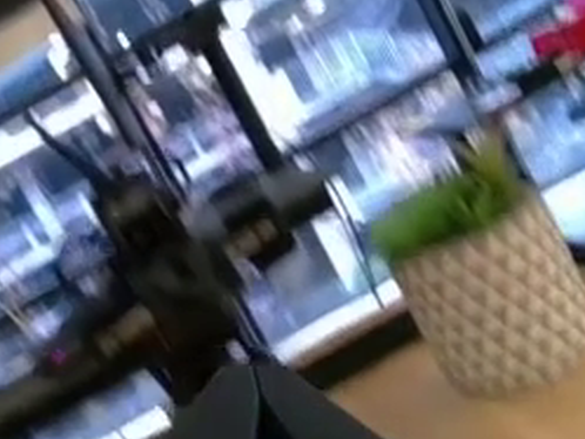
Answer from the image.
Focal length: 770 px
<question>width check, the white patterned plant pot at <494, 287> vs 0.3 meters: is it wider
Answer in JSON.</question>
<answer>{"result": false}</answer>
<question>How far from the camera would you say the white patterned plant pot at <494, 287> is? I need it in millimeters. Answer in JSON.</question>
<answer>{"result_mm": 571}</answer>
